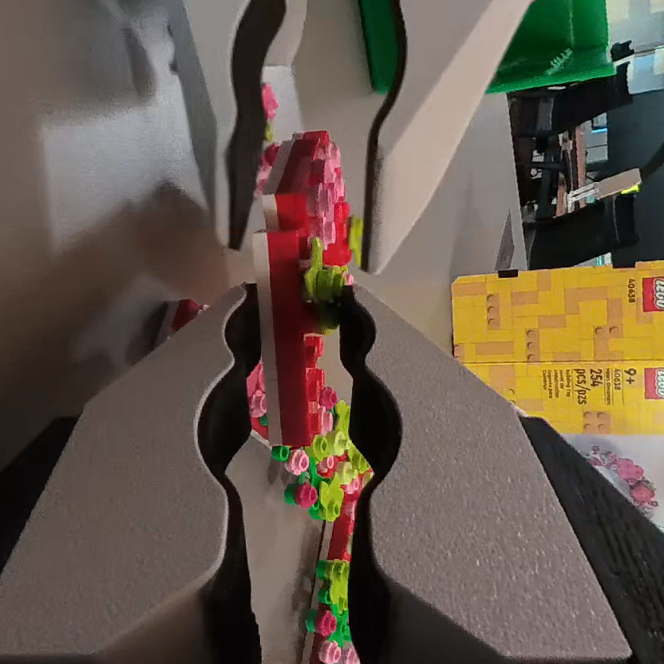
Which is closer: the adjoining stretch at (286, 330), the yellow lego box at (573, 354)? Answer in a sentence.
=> The closer one is the adjoining stretch.
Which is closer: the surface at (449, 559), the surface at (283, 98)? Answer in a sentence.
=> The closer one is the surface at (449, 559).
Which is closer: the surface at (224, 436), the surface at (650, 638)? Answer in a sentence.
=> The closer one is the surface at (650, 638).
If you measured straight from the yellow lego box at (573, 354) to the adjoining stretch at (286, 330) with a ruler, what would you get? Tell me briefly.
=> roughly 32 cm
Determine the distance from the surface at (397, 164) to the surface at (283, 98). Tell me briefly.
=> Looks like 12 cm.
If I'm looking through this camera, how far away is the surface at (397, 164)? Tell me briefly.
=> Roughly 12 cm.
